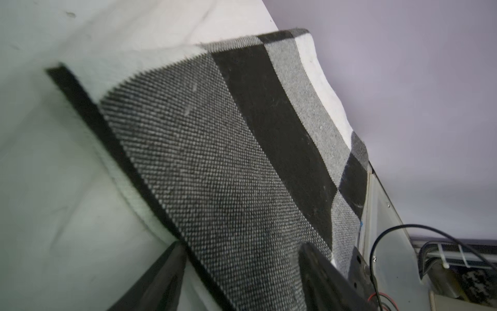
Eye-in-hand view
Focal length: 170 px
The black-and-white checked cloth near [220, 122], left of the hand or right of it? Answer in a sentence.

Measured against the claw, the black-and-white checked cloth near [220, 122] lies left.

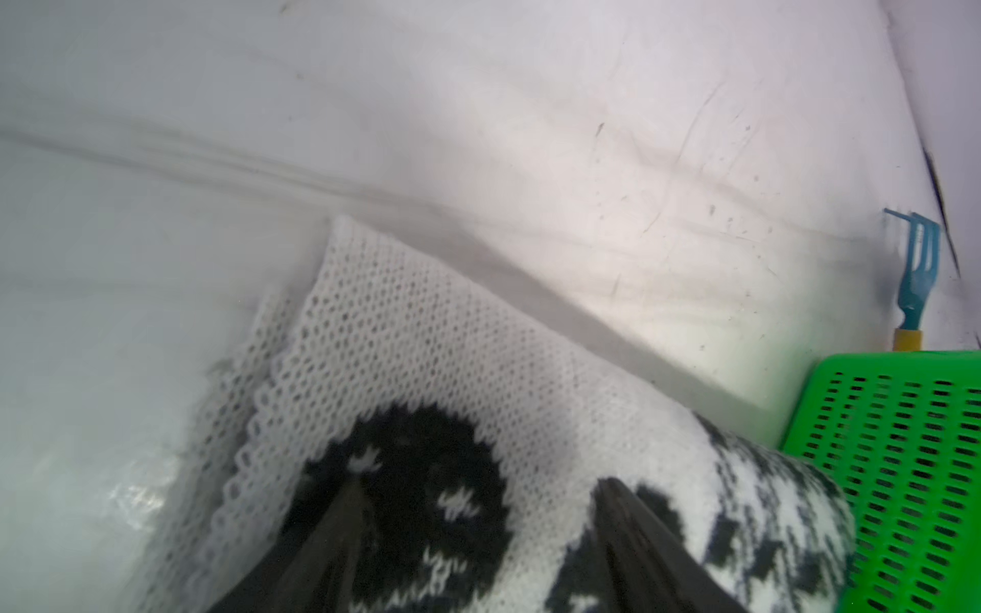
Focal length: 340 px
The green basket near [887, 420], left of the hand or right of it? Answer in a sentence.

Measured against the claw, the green basket near [887, 420] lies right.

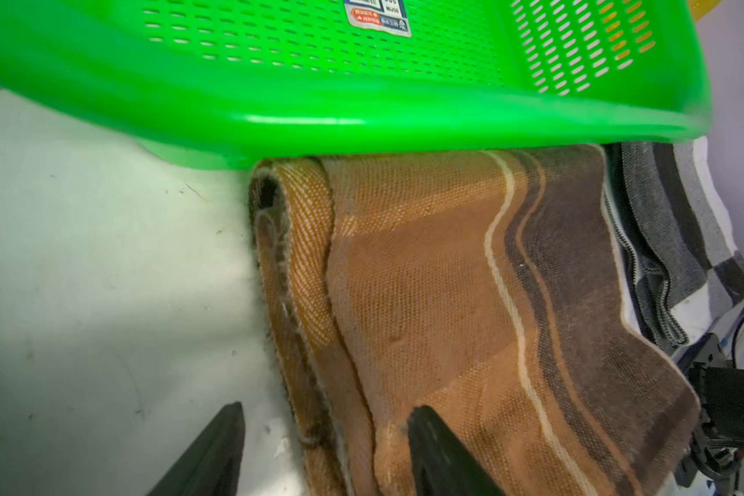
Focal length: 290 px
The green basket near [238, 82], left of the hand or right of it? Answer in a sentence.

Measured against the claw, the green basket near [238, 82] lies left.

